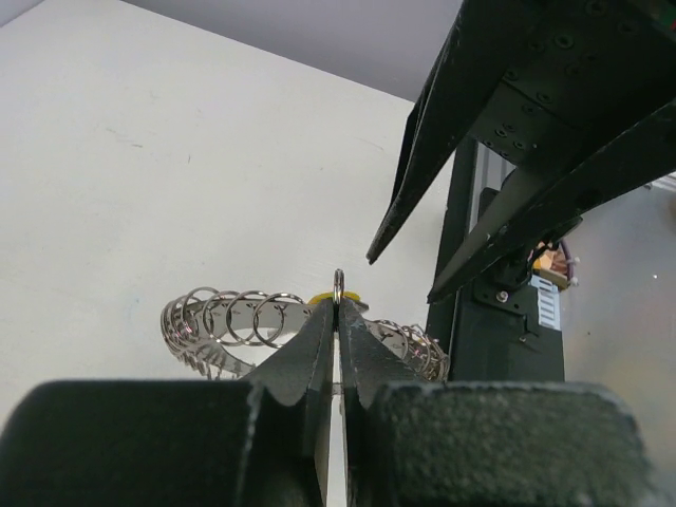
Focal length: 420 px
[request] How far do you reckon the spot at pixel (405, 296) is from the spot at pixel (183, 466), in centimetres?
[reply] 47.0 centimetres
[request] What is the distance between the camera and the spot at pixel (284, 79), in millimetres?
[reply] 668 millimetres
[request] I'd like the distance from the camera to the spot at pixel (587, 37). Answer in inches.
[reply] 4.9 inches
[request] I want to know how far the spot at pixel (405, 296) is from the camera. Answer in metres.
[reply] 0.491 metres
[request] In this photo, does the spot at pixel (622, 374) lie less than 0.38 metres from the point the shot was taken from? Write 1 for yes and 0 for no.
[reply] 0
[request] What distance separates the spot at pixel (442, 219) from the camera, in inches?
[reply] 22.4 inches
